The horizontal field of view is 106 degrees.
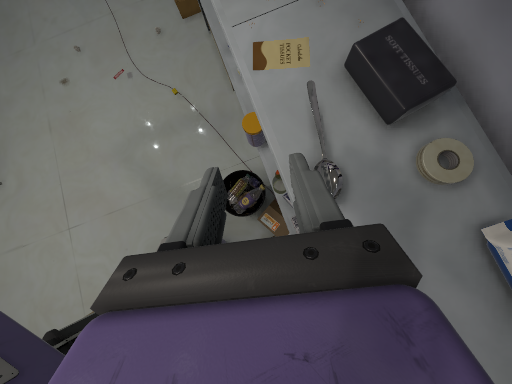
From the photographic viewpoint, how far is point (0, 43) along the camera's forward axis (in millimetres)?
1860

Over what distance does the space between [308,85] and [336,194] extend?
248mm

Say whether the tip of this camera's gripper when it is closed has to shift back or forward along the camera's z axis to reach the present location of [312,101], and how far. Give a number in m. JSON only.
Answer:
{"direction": "forward", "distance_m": 0.264}

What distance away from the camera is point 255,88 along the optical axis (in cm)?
43.9

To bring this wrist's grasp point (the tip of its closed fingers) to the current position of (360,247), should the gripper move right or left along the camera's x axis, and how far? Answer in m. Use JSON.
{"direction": "right", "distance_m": 0.031}

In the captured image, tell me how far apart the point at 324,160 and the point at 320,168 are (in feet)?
0.058

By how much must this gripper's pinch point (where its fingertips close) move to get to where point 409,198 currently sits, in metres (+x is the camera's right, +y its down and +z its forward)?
(0.296, 0.025, 0.221)

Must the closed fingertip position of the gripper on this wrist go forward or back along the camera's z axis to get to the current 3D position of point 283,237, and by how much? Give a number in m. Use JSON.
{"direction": "back", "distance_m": 0.086}

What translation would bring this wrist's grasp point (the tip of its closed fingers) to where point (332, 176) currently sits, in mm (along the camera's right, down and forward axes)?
(153, -18, 236)

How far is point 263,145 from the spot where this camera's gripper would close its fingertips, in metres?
0.818

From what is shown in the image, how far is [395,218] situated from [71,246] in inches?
80.66

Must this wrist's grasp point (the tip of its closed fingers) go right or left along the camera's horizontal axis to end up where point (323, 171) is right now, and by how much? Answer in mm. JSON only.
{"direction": "right", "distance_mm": 137}

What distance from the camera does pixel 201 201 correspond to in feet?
0.370

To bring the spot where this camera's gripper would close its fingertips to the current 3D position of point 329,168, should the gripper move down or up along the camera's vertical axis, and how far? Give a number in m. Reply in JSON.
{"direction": "up", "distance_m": 0.035}

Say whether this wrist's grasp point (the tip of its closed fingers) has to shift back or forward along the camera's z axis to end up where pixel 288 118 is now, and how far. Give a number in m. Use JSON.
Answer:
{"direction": "forward", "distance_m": 0.268}

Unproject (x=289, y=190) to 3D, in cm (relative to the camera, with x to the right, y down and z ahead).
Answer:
(6.9, -0.3, 39.8)

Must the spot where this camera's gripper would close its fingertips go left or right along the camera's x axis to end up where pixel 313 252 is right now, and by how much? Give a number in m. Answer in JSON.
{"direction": "right", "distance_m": 0.017}

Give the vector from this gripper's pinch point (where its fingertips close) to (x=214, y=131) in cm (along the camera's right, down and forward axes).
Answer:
(-32.6, -46.2, 136.8)

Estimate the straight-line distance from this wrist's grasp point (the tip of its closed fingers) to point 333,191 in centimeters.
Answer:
27.4

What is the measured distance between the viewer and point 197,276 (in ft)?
0.199
